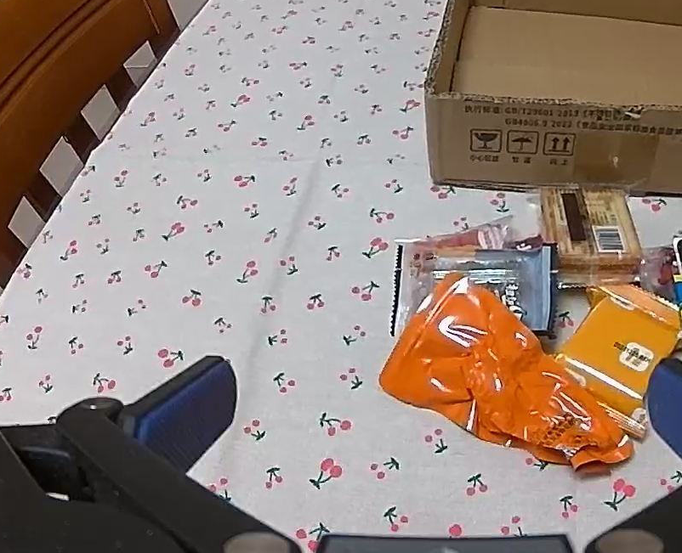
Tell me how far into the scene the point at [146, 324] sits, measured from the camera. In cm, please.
40.1

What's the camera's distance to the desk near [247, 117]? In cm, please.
52.2

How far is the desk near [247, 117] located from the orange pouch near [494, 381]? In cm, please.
32.4

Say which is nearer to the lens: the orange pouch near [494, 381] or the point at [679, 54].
orange pouch near [494, 381]

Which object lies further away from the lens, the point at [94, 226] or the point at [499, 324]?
point at [94, 226]

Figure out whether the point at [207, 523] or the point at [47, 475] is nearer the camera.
point at [207, 523]

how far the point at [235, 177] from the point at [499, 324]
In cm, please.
24.9

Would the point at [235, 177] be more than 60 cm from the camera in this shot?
No.

